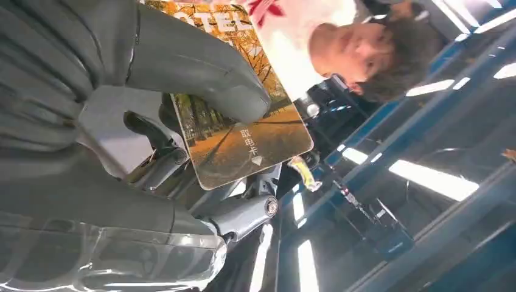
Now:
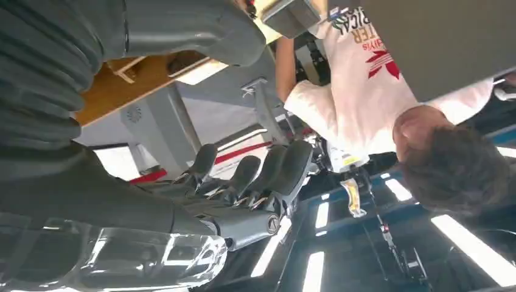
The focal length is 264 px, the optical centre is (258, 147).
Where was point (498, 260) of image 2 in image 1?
[448, 180]
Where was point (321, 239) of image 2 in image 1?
[303, 229]
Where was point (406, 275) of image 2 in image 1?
[379, 226]
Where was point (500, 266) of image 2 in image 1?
[451, 184]
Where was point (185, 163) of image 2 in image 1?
hidden
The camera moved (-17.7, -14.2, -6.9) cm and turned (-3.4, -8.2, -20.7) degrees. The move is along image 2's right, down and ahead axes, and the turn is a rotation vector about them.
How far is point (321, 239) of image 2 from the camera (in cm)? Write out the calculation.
Match in image 1: (303, 229)
Lens distortion: small
Corrected for the turn = (303, 229) rotated by (3.4, 8.2, 20.7) degrees = (311, 232)
Shift in x = 311 − 321 = -10 px
Pixels from centre = 311 − 258 = 53 px
Depth = (focal length × move right − pixels from centre × move ahead) / shift = (264 × (-17.7) − 53 × (-6.9)) / (-10) = (-4672.8 − (-365.7)) / (-10) = -4307.1 / (-10) = 430.7 cm
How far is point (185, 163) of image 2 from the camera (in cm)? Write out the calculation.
Match in image 1: hidden, so can't triangulate
Depth by eye ≈ 132.7 cm
